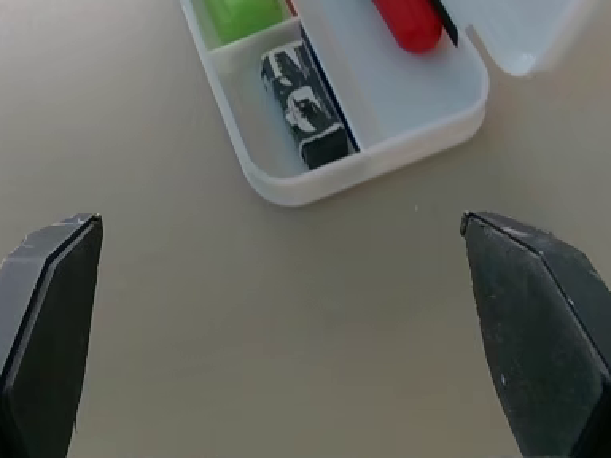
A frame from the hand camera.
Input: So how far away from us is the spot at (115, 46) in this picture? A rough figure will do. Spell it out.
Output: Two hundred fifty-one millimetres
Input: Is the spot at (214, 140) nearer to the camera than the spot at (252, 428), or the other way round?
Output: The spot at (252, 428)
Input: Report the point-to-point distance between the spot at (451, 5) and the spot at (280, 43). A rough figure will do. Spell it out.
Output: Sixty-two millimetres
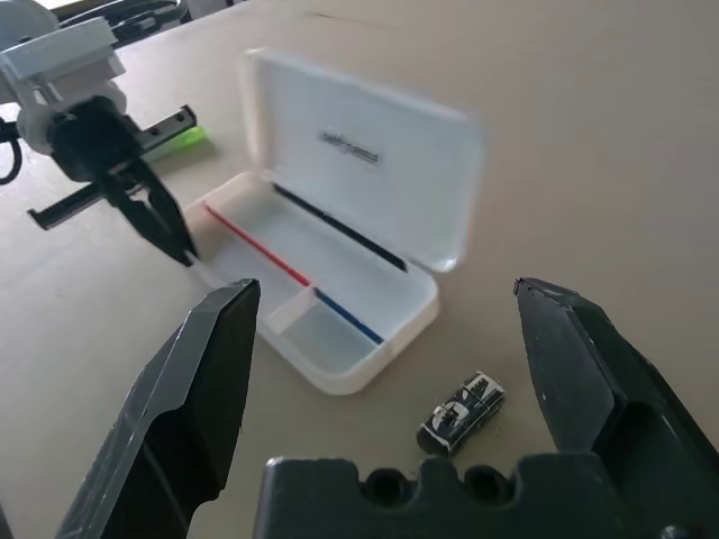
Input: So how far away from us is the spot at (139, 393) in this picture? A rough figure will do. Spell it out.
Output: Seventy-eight millimetres
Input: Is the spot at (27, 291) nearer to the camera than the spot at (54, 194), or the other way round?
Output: The spot at (27, 291)
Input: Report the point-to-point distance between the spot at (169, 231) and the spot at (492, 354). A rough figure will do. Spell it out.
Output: Two hundred twelve millimetres
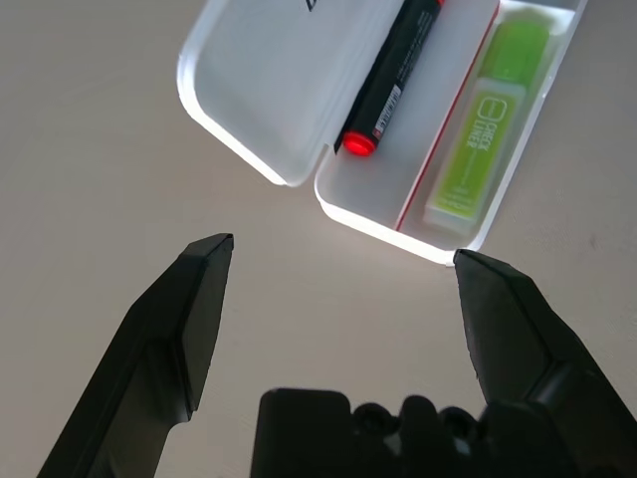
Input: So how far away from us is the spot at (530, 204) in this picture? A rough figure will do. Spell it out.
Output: One hundred eighty-five millimetres
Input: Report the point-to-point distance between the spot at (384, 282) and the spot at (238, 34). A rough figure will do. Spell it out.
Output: One hundred twenty-seven millimetres
